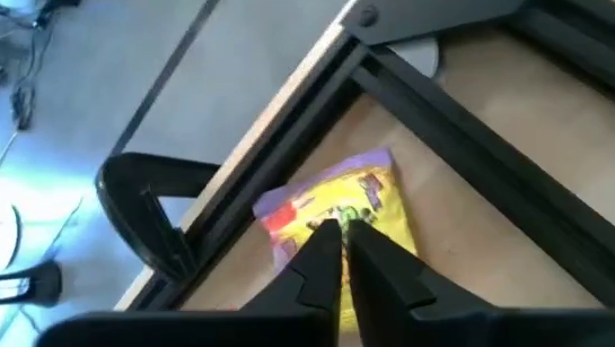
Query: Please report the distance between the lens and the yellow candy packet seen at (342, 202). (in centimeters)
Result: 18.0 cm
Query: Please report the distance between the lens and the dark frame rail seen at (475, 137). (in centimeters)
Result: 14.5 cm
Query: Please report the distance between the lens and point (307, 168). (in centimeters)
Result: 20.1 cm
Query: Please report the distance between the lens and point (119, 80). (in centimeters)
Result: 186.1 cm
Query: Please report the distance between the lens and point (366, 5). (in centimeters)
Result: 17.9 cm
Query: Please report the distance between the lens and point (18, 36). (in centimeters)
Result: 254.4 cm
